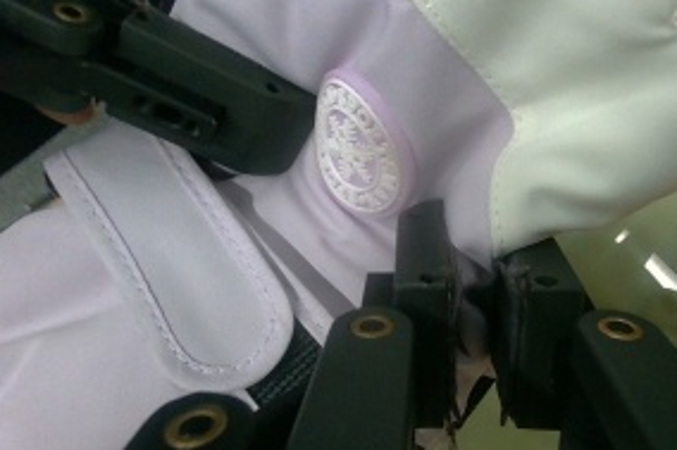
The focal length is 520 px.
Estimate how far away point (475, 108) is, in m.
0.08
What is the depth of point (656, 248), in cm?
22.8
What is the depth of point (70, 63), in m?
0.09
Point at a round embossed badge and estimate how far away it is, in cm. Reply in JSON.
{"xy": [363, 153], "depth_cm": 9.0}
